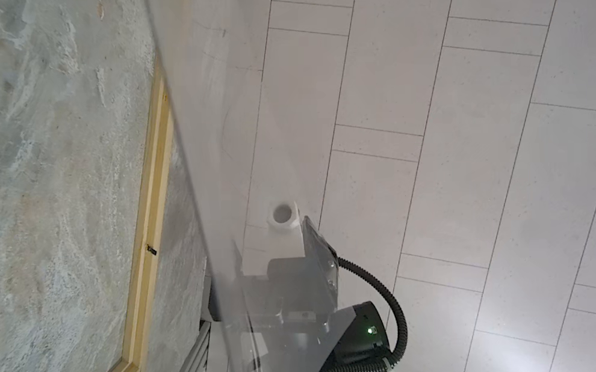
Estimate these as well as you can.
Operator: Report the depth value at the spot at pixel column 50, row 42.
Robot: 18.6 cm
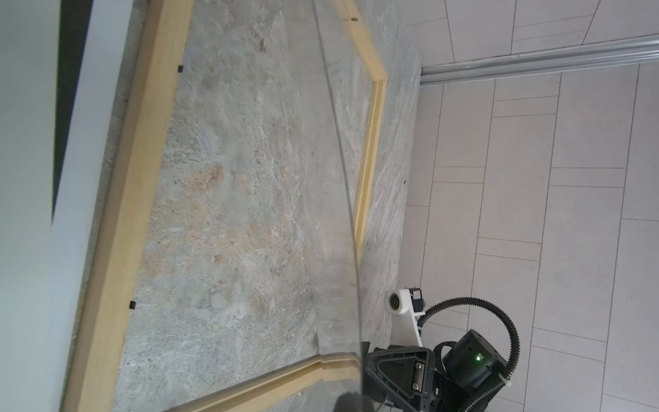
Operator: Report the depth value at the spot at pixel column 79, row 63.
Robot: 16.5 cm
